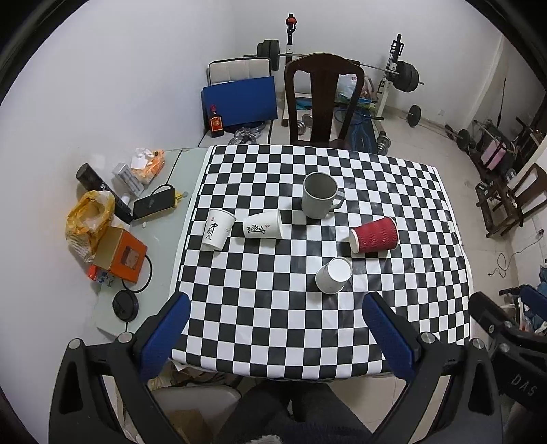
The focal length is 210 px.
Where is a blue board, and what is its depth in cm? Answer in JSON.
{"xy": [239, 102], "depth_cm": 104.4}
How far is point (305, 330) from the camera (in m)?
0.421
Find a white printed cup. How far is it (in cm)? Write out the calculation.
Pixel: (263, 224)
Endpoints: (242, 226), (281, 224)
Size in pixels = sqrt((281 - 242)^2 + (226 - 224)^2) = 39 px
Real size: about 8.9 cm
Distance from the camera = focal length * real size / size in pixels = 210 * 8.9 / 39 = 47.9 cm
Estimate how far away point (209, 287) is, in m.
0.467
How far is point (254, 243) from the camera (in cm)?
51.3
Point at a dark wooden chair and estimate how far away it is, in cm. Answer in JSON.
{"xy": [323, 102], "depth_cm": 91.1}
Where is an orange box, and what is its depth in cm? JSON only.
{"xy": [121, 254], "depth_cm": 41.1}
